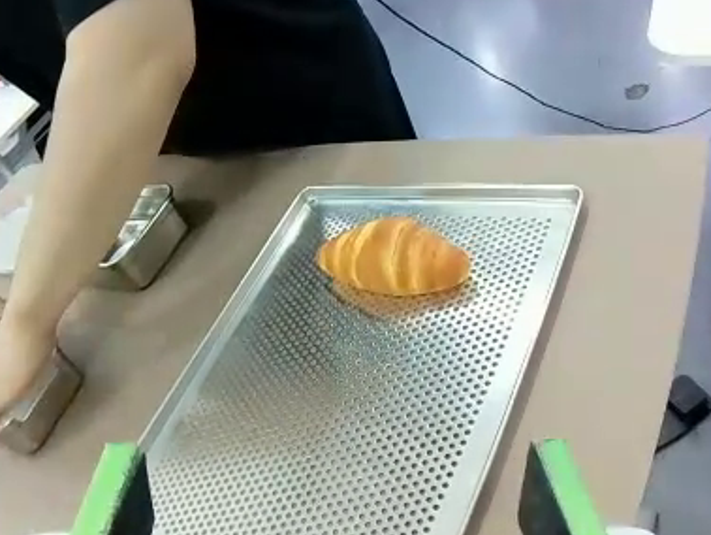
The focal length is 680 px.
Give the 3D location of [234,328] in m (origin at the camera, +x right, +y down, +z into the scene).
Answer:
(-0.114, 0.058, 0.632)

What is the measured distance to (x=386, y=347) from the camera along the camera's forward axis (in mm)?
537

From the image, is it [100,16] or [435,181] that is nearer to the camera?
[100,16]

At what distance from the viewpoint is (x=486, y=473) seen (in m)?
0.42

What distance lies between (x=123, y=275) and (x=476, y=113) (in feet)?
5.80

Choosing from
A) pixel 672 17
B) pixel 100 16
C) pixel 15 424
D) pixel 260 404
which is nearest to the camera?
pixel 100 16

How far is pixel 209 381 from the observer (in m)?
0.60

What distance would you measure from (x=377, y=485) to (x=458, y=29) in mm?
2581

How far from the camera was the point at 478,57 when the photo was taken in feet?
8.23

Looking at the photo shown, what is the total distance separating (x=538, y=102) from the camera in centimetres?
216.9

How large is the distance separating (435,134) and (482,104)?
20.2 cm

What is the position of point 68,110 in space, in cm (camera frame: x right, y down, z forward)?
(-22.3, -12.3, 48.9)

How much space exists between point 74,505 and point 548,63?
2201 millimetres

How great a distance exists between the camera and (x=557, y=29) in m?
2.44

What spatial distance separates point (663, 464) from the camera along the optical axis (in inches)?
46.86

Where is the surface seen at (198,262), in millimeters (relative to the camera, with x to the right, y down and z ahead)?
(-172, -5, 733)

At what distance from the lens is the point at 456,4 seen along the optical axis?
289.6 cm

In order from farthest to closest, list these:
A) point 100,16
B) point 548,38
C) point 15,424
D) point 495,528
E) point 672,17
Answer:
1. point 548,38
2. point 672,17
3. point 15,424
4. point 100,16
5. point 495,528

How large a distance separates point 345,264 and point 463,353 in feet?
0.43

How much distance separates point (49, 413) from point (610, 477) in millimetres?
529

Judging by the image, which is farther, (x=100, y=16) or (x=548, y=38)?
(x=548, y=38)

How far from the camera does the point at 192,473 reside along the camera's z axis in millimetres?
530

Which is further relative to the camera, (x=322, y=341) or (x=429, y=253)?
(x=322, y=341)
